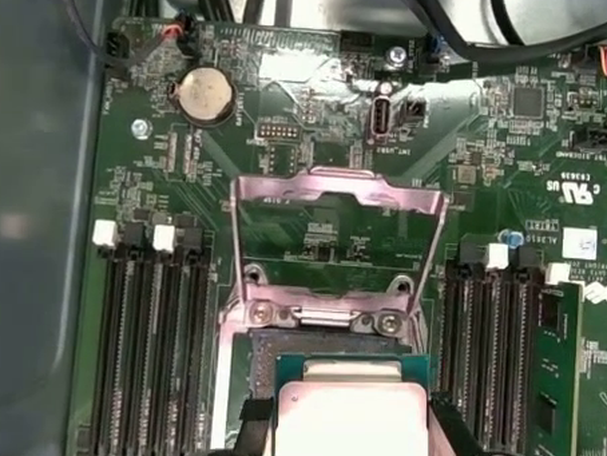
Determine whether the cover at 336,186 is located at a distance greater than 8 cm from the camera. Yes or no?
yes
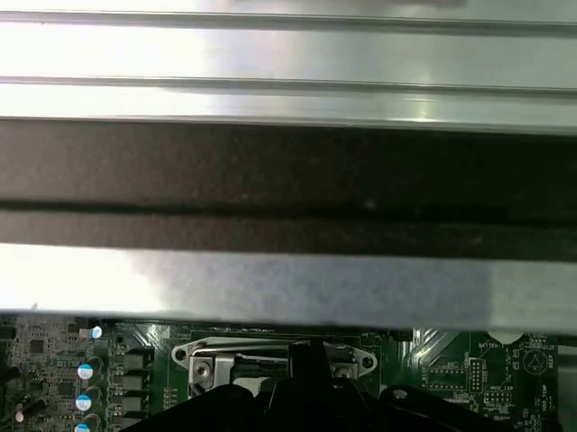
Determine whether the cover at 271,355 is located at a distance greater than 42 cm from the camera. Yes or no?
no
